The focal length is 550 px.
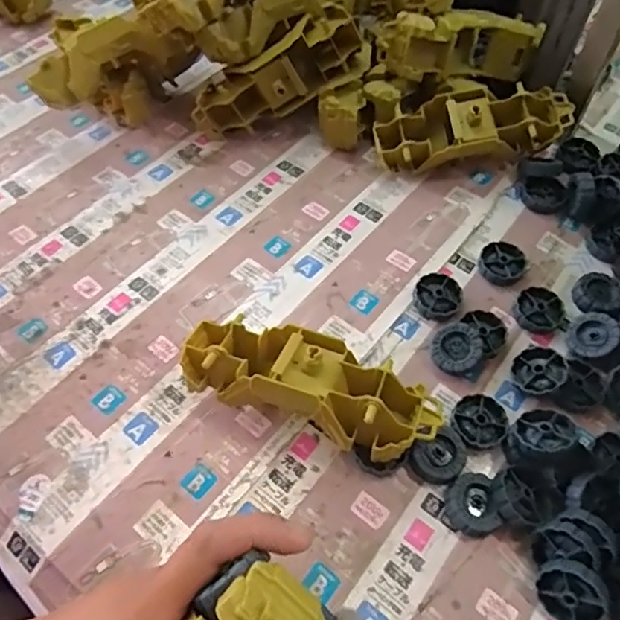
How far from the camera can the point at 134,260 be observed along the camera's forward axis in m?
0.488

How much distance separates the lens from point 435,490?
37.9cm

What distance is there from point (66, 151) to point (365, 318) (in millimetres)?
362

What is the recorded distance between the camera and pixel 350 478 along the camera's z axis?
1.247ft

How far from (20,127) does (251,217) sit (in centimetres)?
29.3

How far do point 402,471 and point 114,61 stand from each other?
450 mm

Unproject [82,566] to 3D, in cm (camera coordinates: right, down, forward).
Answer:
(-14.3, 16.2, 35.0)

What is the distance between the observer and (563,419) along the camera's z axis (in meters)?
0.380

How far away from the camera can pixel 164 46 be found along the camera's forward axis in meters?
0.539

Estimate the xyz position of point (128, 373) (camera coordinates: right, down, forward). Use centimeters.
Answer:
(-13.9, 4.8, 42.5)

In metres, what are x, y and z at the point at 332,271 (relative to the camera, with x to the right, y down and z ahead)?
(0.019, -0.033, 0.477)

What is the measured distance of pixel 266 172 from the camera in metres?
0.552

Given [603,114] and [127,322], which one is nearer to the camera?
[127,322]

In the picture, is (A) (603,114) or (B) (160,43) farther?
(A) (603,114)

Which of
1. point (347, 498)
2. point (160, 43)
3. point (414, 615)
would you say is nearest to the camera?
point (414, 615)

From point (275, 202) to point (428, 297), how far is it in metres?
0.176

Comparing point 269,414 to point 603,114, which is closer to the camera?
point 269,414

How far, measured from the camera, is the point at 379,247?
19.30 inches

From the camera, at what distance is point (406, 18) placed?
1.645 ft

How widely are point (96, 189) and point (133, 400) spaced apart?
0.238 meters

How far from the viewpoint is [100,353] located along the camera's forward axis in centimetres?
43.4

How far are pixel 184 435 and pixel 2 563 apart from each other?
138mm

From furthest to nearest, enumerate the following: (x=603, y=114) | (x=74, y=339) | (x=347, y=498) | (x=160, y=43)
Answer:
(x=603, y=114) > (x=160, y=43) > (x=74, y=339) > (x=347, y=498)
